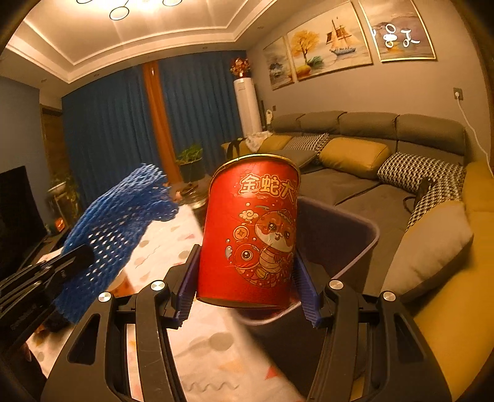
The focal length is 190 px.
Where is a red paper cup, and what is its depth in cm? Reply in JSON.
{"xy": [250, 232], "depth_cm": 9.2}
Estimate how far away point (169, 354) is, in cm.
4.3
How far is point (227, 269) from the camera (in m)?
0.09
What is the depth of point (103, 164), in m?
2.57
